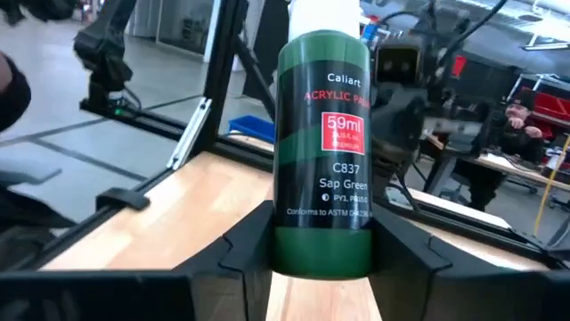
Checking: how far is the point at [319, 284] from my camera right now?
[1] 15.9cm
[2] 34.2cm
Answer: 2
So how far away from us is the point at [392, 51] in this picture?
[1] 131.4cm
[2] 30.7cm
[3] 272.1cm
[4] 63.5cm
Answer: 2
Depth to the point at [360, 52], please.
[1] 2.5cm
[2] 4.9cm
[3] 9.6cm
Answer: 3
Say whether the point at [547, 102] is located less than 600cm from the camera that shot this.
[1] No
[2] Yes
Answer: 2
